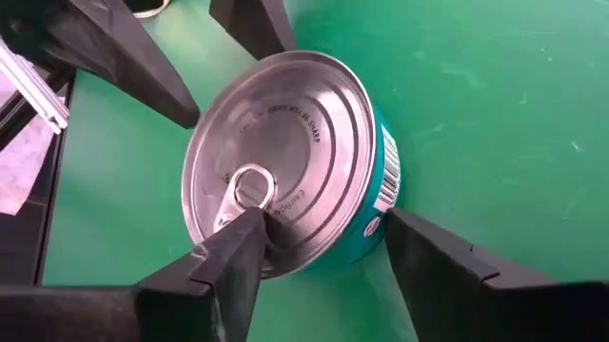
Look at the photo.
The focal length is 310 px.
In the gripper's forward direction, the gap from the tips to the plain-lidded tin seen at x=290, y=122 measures 1.5 centimeters.
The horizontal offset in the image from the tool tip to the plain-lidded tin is 1.5 centimeters left.
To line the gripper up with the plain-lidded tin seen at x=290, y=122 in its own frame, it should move 1.5 centimeters left and 3.2 centimeters up.
